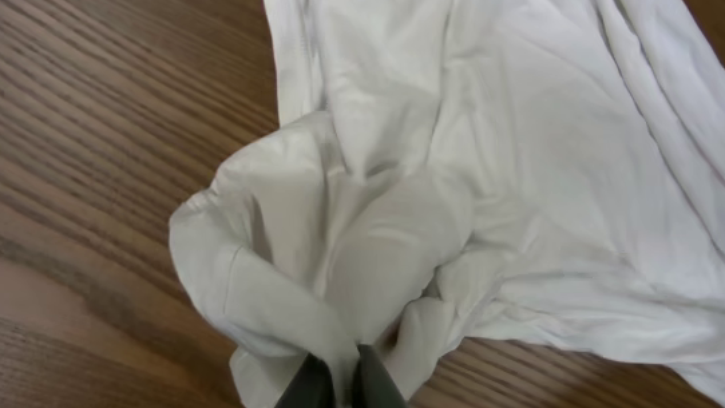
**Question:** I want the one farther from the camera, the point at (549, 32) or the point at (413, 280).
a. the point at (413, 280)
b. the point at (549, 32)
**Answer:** b. the point at (549, 32)

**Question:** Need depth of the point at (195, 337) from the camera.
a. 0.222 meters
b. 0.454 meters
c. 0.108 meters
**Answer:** a. 0.222 meters

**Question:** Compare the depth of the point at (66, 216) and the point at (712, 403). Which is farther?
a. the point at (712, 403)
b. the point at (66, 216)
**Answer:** a. the point at (712, 403)

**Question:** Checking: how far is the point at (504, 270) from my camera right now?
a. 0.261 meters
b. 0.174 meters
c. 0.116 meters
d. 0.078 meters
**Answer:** a. 0.261 meters

